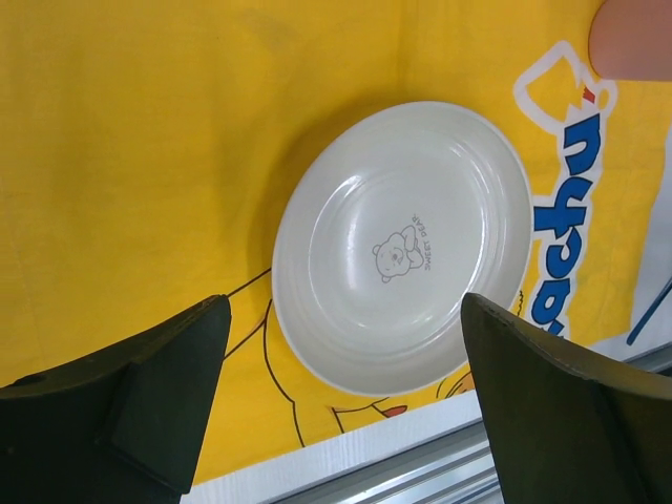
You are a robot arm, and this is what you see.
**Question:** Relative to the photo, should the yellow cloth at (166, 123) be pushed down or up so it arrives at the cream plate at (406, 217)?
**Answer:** Down.

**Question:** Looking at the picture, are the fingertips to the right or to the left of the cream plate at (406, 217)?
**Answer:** Left.

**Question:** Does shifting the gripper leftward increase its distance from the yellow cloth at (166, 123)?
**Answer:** No.

